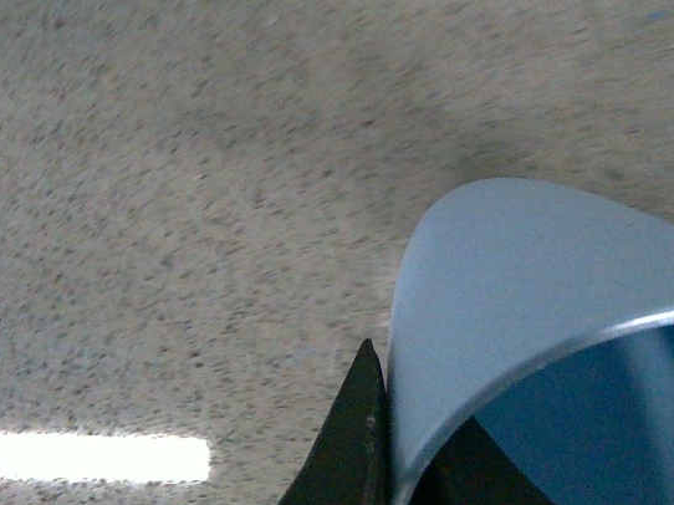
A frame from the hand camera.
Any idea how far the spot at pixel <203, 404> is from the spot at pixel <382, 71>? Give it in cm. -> approx. 15.0 cm
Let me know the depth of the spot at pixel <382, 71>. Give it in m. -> approx. 0.189 m
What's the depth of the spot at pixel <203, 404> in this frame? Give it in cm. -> approx. 20.1 cm
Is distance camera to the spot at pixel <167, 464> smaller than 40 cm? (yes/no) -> yes
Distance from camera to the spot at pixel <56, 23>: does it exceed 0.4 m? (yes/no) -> no
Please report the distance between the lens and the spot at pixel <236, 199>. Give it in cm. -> approx. 19.5 cm
